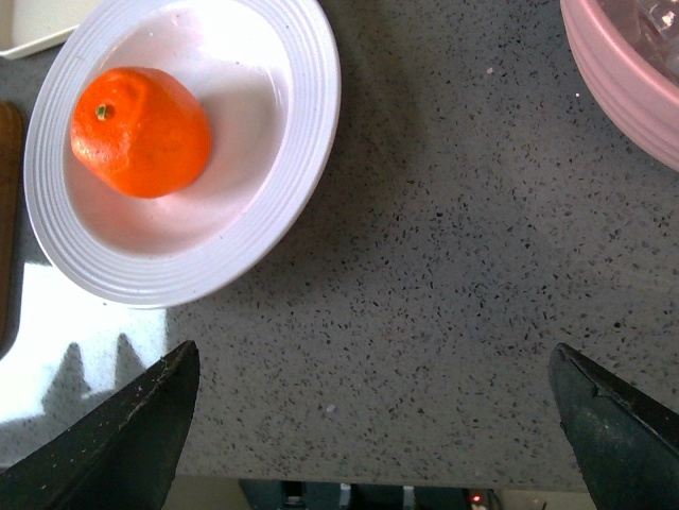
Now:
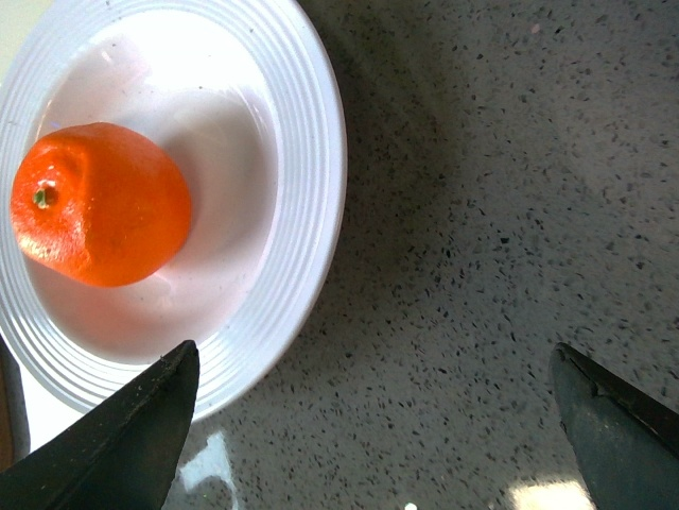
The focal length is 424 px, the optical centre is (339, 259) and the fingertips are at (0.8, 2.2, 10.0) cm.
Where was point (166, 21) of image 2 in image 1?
[224, 7]
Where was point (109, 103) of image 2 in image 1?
[162, 60]
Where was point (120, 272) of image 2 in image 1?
[147, 182]
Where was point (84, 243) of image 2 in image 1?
[127, 151]
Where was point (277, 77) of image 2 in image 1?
[299, 63]
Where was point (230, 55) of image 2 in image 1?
[267, 42]
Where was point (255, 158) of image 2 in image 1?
[268, 124]
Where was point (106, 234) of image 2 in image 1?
[145, 148]
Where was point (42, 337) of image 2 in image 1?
[64, 226]
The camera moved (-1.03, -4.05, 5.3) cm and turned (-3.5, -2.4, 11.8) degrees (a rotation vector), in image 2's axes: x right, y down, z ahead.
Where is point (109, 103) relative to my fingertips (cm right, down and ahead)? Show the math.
In image 1: (162, 60)
Lens distortion: small
With the camera's turn undone = (162, 60) rotated by (3.5, 2.4, -11.8) degrees = (138, 71)
Disparity in y = 71 − 103 = -32 px
Pixels from centre = 71 − 259 = -188 px
Depth = (focal length × move down − pixels from centre × move ahead) ÷ disparity = (424 × (-4.05) − (-188) × 5.3) ÷ (-32) = (-1717.2 − (-996.4)) ÷ (-32) = -720.8 ÷ (-32) = 22.5 cm
Right of the camera ≈ -12.3 cm
Down from the camera ≈ -8.4 cm
From the fingertips = (right, down, depth) − fingertips = (-12.3, -8.4, 22.5) − (0.8, 2.2, 10.0) = (-13.1, -10.6, 12.5) cm
If I closed now, would that point be between the fingertips? no
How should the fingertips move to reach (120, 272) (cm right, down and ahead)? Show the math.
In image 1: (147, 182)
Lens distortion: small
With the camera's turn undone = (147, 182) rotated by (3.5, 2.4, -11.8) degrees = (152, 196)
Disparity in y = 196 − 272 = -76 px
Pixels from centre = 196 − 259 = -63 px
Depth = (focal length × move down − pixels from centre × move ahead) ÷ disparity = (424 × (-4.05) − (-63) × 5.3) ÷ (-76) = (-1717.2 − (-333.9)) ÷ (-76) = -1383.3 ÷ (-76) = 18.2 cm
Right of the camera ≈ -9.5 cm
Down from the camera ≈ 0.5 cm
From the fingertips = (right, down, depth) − fingertips = (-9.5, 0.5, 18.2) − (0.8, 2.2, 10.0) = (-10.3, -1.7, 8.2) cm
If I closed now, would that point be between the fingertips? no
